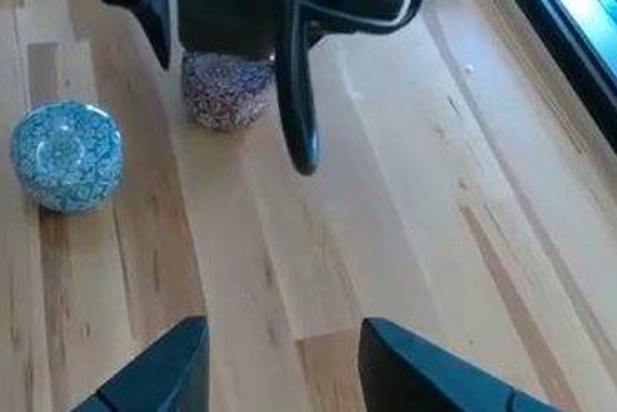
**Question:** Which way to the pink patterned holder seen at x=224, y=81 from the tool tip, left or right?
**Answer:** left

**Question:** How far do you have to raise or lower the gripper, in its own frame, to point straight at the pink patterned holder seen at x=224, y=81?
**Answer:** up 1.8 cm

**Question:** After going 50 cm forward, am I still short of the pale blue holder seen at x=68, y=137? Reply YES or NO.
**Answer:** NO

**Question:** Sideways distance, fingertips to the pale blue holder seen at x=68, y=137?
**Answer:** left 10.8 cm

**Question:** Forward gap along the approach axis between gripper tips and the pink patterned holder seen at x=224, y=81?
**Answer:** 28.5 cm

